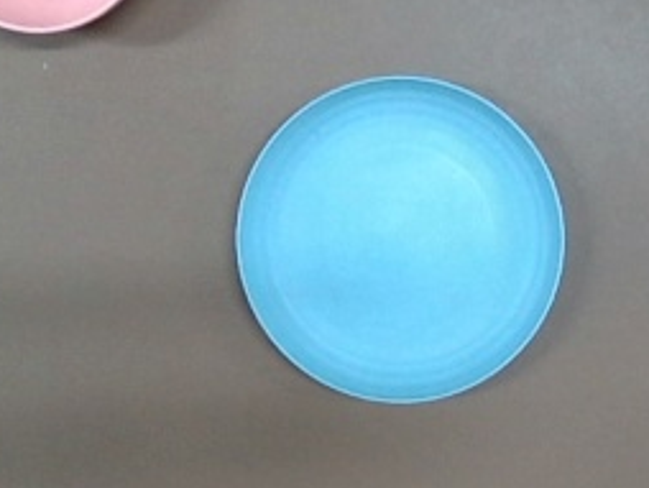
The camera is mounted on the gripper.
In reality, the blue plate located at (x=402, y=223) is 20.1 cm wide.
